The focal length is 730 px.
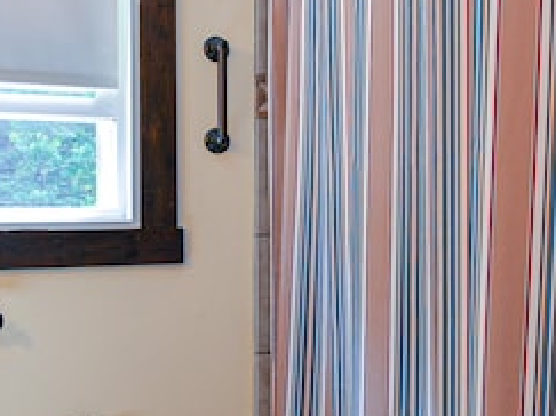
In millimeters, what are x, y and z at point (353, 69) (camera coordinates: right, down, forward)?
(150, -268, 1399)

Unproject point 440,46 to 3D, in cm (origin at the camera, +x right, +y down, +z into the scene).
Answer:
(26, -25, 112)

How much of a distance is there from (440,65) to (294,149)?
0.56m

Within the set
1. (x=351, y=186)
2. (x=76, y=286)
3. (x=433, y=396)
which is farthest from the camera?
(x=76, y=286)

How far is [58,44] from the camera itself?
1.67 m

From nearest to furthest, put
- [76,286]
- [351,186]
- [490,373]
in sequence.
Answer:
[490,373]
[351,186]
[76,286]

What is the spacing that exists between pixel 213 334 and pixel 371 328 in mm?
583

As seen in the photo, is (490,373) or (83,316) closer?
(490,373)

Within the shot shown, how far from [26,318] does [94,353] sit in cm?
17

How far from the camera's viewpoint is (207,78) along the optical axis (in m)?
1.77

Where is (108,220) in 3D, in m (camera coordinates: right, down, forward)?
(-0.39, 0.03, 1.73)

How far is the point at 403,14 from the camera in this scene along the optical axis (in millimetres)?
1222

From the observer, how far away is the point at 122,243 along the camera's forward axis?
1.70m

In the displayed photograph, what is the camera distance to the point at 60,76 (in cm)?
168

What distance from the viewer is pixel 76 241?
1665mm

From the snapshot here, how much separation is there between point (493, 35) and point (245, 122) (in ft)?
3.05

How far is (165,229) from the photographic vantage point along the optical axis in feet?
5.70

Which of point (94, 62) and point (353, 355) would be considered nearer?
point (353, 355)

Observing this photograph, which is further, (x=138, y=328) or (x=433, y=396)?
(x=138, y=328)

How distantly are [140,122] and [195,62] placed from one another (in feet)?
0.65

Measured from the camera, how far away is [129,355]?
1.73m

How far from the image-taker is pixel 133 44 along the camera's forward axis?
1721mm

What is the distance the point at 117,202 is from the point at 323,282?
0.55m
